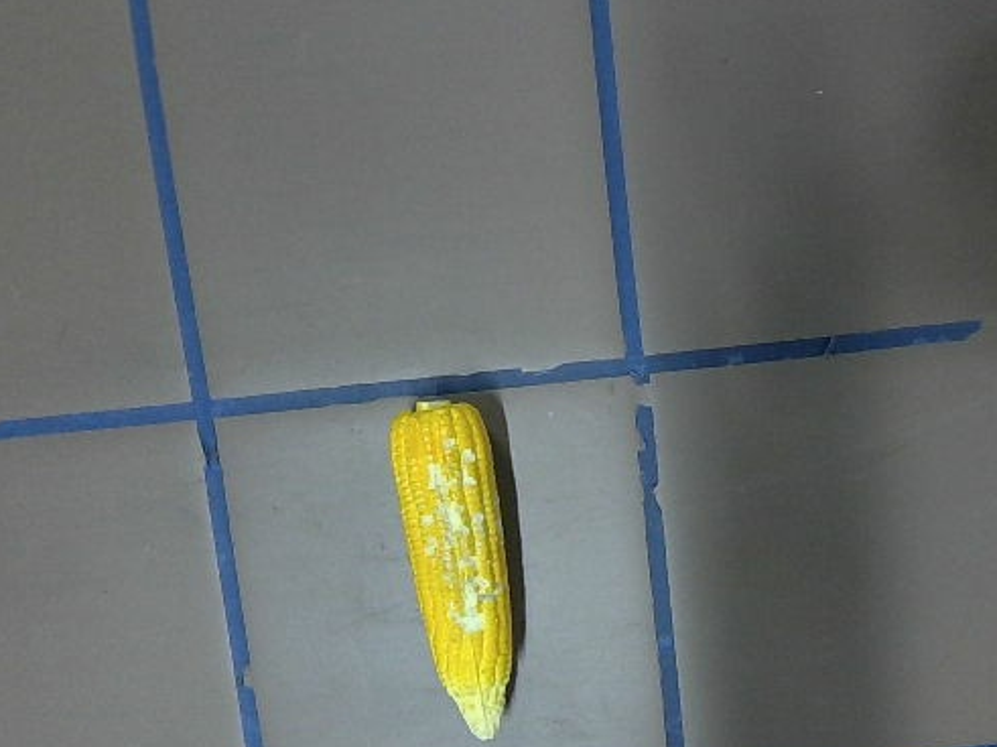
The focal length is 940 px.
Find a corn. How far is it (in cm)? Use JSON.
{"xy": [441, 459], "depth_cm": 46.7}
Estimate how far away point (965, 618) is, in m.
0.522
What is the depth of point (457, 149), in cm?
49.3
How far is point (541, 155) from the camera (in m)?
0.493
